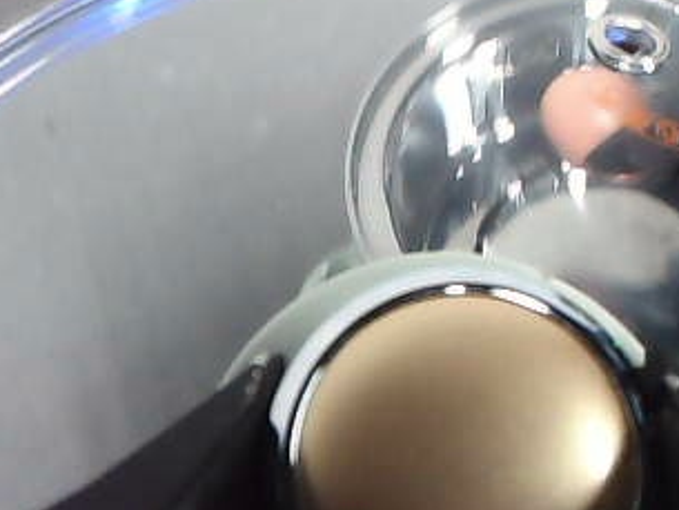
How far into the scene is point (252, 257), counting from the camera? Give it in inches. Roughly 22 in.
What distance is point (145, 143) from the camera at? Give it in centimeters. Roughly 61 cm.
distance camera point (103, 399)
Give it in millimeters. Roughly 541 mm.
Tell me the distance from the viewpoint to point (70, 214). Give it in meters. Roughly 0.60 m.
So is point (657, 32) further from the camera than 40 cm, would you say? Nope.
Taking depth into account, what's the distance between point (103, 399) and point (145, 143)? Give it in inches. Roughly 6 in.
